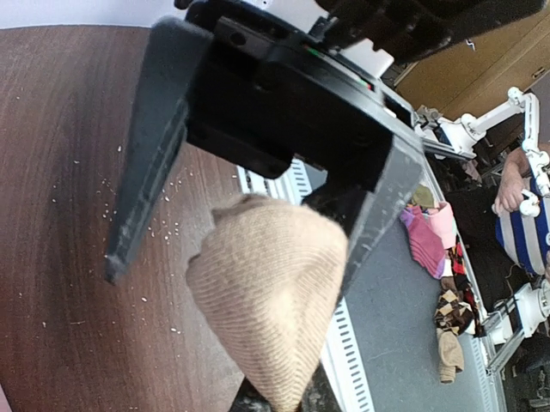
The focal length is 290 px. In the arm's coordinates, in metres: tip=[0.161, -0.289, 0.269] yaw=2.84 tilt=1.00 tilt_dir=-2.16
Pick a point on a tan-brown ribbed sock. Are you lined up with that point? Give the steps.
Tan-brown ribbed sock: at (264, 278)
Going straight down, the gripper lands at: (192, 358)
Gap right in the image: about -0.021 m, after correcting for the viewing angle (in raw pixels, the point is right of the landing spot)
Gap up in the image: about 0.021 m
Image right, in the arm's axes = (cos(yaw), sin(yaw)) = (cos(2.84), sin(2.84)) = (-0.955, 0.297)
Image up, in the arm's axes = (-sin(yaw), cos(yaw)) = (-0.297, -0.955)
Move = gap right * image right + gap up * image up = -0.021 * (-0.955, 0.297) + 0.021 * (-0.297, -0.955) = (0.014, -0.026) m
Target = tip + move = (0.161, -0.289) + (0.014, -0.026) = (0.175, -0.315) m
Distance to move = sqrt(0.014^2 + (-0.026)^2) = 0.030 m
Lined up (within 0.02 m)? 0.030 >= 0.02, so no
